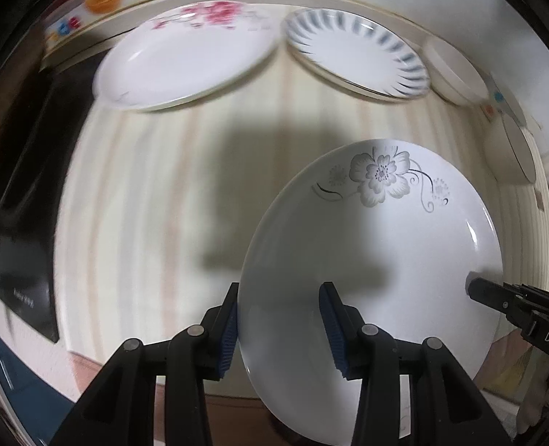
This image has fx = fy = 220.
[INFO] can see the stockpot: no
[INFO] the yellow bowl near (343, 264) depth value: no yellow bowl visible
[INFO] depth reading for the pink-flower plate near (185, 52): 22 cm
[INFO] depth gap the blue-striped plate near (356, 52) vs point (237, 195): 4 cm
